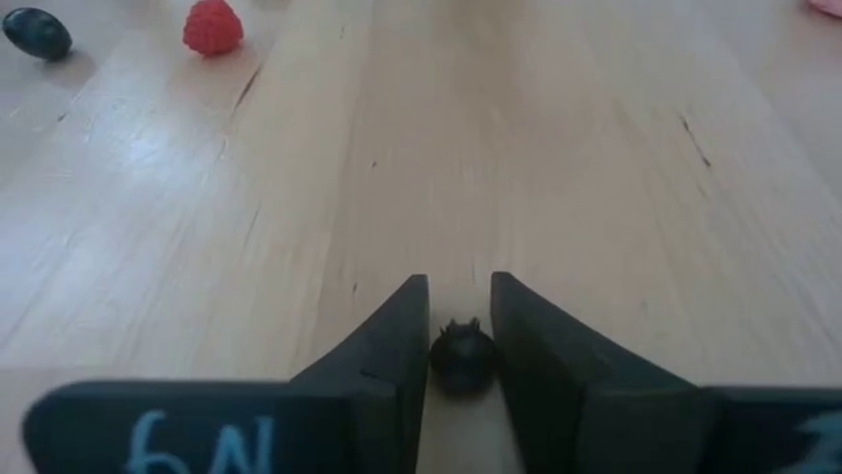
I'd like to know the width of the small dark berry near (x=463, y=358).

1.4 centimetres

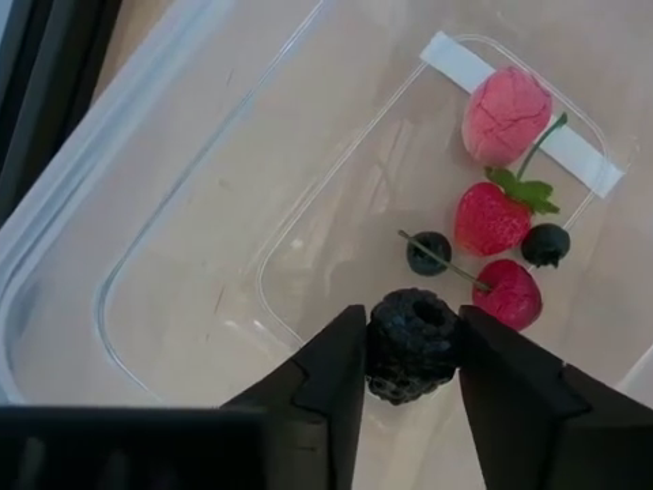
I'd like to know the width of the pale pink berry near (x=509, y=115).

2.8 centimetres

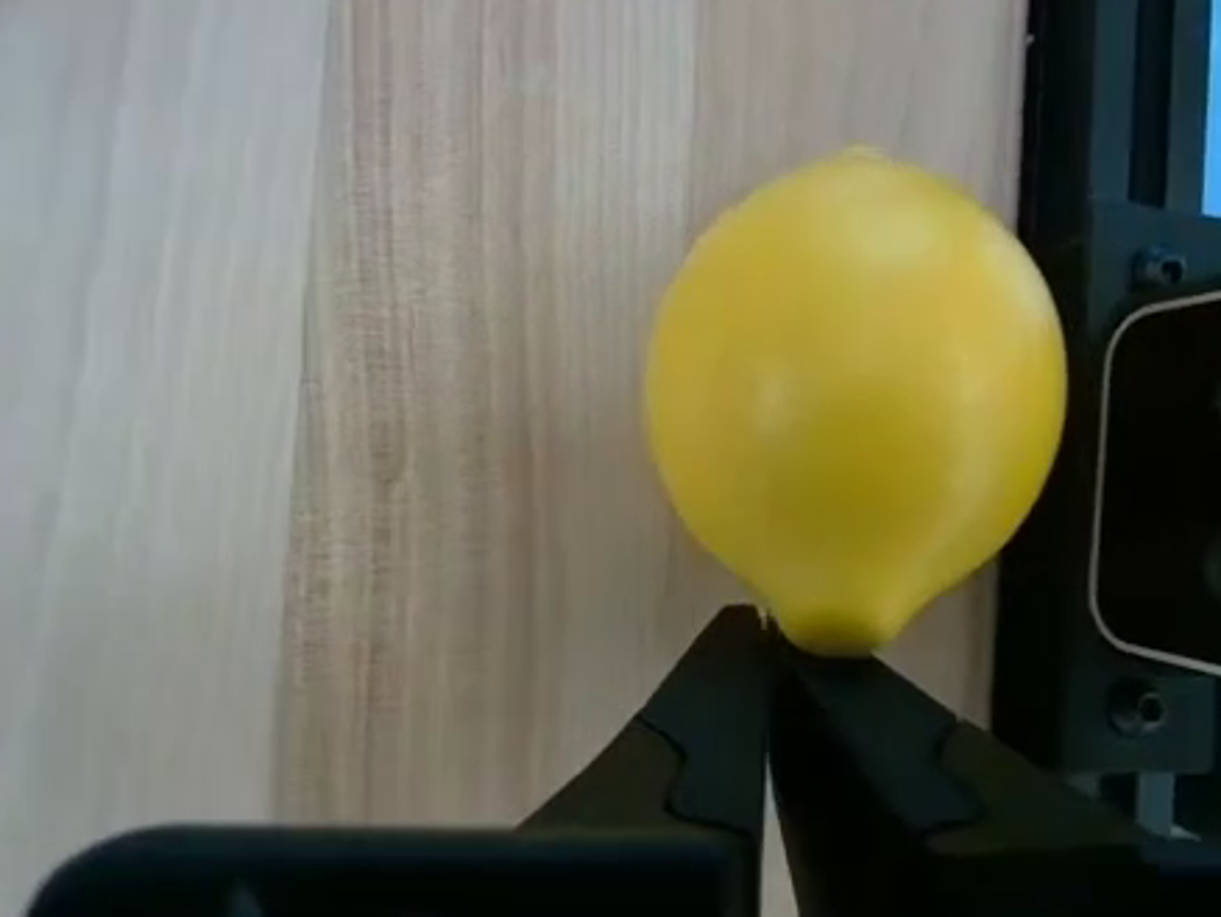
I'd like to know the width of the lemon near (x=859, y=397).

4.5 centimetres

